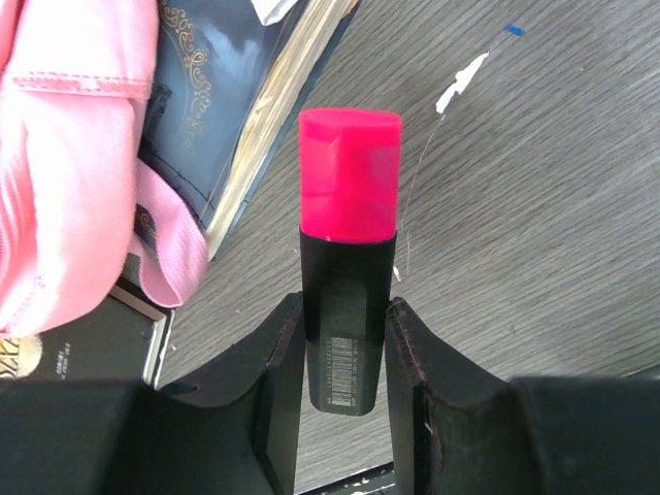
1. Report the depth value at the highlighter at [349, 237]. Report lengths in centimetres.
Around 11.7 centimetres
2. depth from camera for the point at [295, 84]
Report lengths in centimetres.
Around 17.8 centimetres
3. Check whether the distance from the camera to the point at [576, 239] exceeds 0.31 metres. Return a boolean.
False
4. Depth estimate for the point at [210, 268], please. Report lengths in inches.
Around 10.1 inches
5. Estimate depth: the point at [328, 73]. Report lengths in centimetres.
Around 19.8 centimetres
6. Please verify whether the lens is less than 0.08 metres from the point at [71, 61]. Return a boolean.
False
